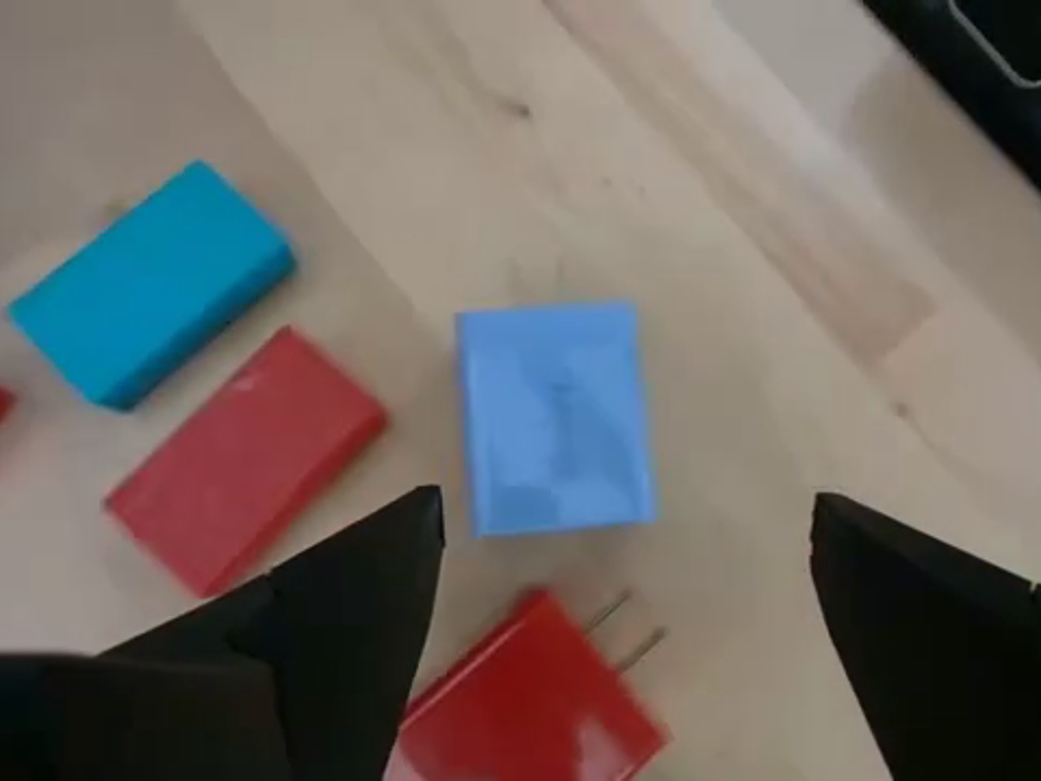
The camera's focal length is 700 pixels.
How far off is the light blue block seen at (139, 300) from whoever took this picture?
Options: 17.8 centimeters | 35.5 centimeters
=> 17.8 centimeters
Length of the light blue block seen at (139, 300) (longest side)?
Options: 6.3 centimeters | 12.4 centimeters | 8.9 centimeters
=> 6.3 centimeters
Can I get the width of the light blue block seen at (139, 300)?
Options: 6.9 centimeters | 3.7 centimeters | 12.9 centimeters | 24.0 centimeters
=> 3.7 centimeters
